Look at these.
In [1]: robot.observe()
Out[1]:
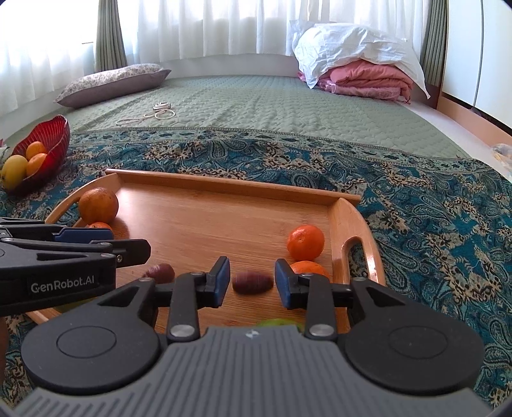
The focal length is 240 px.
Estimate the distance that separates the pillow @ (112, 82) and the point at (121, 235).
115.5cm
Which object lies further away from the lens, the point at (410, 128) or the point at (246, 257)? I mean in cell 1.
the point at (410, 128)
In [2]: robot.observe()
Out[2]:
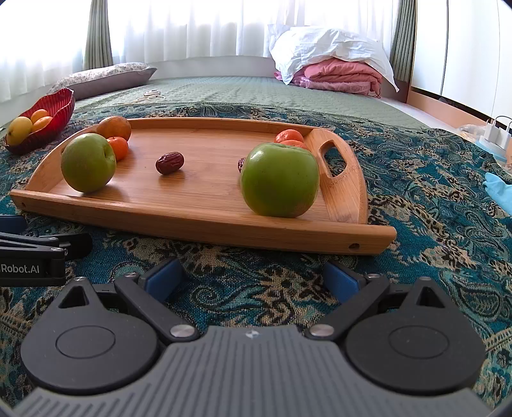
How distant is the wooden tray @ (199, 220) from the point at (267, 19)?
164.2cm
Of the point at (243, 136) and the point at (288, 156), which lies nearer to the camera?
the point at (288, 156)
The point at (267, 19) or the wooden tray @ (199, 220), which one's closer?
the wooden tray @ (199, 220)
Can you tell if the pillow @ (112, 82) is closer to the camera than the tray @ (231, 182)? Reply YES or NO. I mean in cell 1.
NO
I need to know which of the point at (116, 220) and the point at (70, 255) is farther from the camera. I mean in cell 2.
the point at (116, 220)
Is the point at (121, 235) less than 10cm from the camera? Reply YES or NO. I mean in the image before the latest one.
NO
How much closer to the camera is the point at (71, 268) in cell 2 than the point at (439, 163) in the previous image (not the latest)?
31.6cm
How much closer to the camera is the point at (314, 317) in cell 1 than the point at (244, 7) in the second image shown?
112.1cm
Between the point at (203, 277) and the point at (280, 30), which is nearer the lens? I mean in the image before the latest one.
the point at (203, 277)
